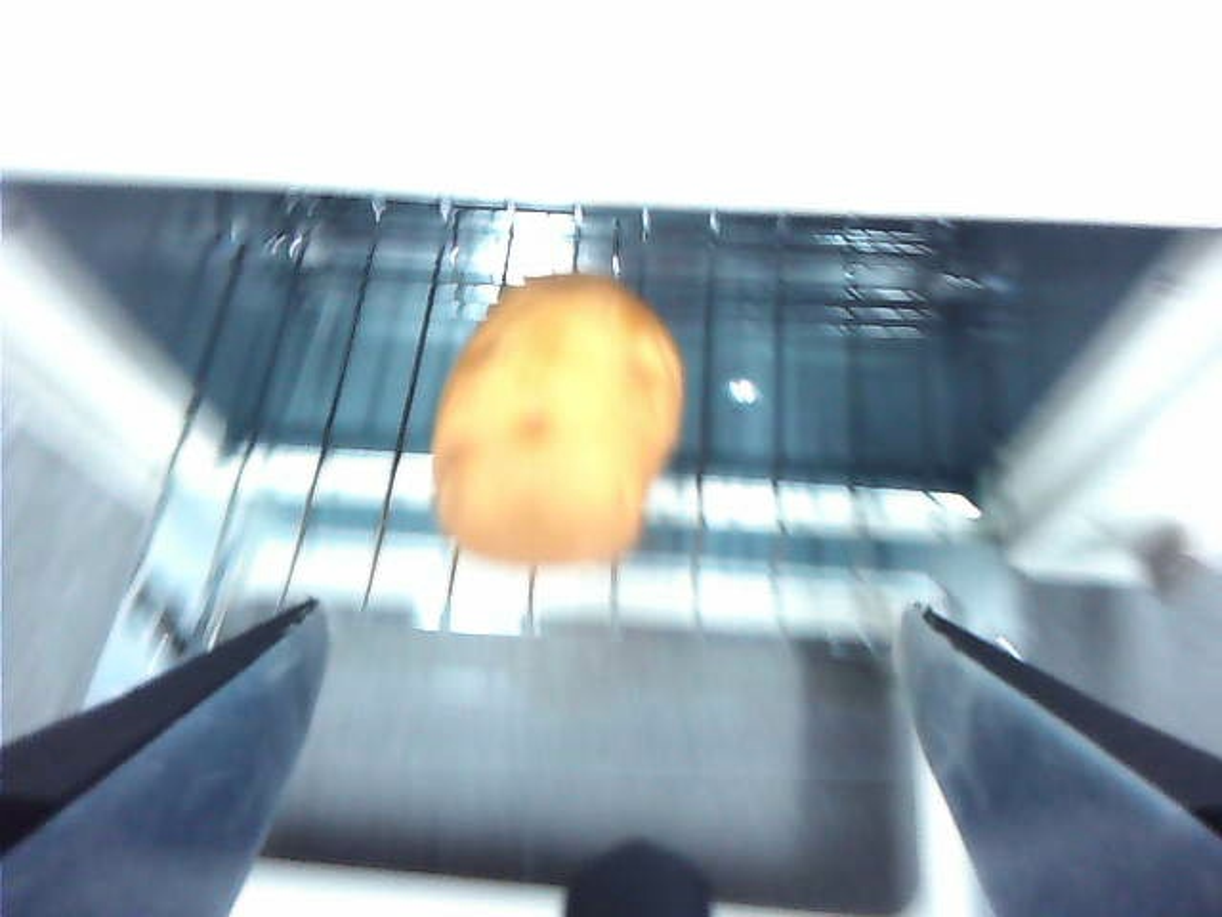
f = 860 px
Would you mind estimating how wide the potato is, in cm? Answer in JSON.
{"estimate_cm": 6.3}

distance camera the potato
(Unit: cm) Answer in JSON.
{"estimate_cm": 20.5}

